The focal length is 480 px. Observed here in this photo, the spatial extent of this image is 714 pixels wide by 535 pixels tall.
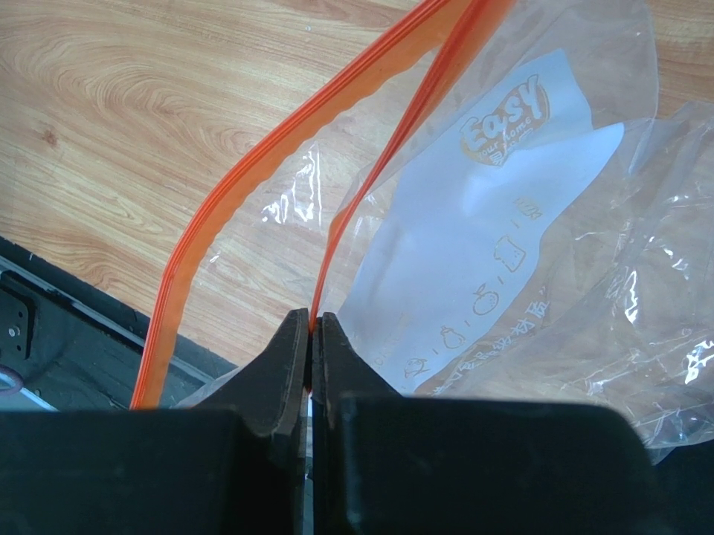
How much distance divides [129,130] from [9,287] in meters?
0.23

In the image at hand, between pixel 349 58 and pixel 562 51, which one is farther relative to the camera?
pixel 349 58

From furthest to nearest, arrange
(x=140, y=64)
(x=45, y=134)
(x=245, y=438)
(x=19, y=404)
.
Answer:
(x=19, y=404), (x=45, y=134), (x=140, y=64), (x=245, y=438)

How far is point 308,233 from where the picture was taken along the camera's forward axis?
32.6cm

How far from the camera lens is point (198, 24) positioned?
312 mm

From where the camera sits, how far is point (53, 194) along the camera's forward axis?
0.40m

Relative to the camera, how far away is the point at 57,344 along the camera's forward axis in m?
0.44

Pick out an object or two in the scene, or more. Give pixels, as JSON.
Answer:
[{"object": "zipper", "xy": [225, 195]}, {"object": "bag", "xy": [510, 245]}]

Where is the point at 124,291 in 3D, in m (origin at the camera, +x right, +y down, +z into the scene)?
(-0.201, 0.021, 0.397)

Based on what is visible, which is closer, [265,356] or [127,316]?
[265,356]

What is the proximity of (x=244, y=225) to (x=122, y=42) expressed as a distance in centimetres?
16.3

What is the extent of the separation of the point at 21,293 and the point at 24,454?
513 millimetres

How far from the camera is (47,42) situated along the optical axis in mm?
355

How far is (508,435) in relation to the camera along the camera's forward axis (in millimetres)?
34

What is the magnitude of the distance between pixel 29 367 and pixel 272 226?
33.6 cm

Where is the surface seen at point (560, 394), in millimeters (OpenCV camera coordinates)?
(121, 76, 300)

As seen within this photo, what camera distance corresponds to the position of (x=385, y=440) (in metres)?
0.03

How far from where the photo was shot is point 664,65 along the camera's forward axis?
24.2 cm
